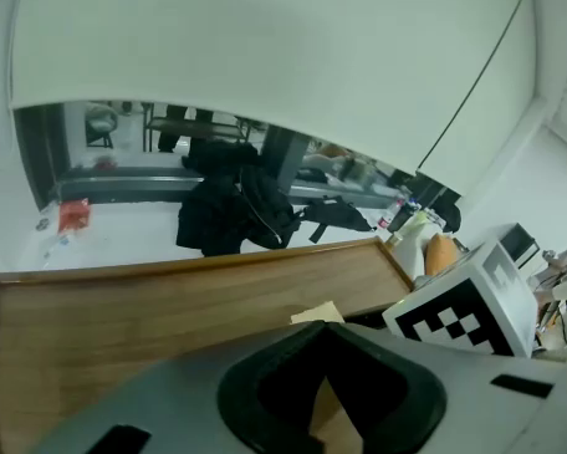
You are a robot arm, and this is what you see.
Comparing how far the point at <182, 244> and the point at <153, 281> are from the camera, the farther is the point at <182, 244>.
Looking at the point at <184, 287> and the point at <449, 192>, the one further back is the point at <449, 192>.
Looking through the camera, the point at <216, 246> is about 55.6 cm away.
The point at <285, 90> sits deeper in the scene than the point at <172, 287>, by 27.1 cm.
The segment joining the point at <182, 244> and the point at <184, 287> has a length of 41.0 cm.
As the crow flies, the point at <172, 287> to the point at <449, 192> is 257.6 cm.
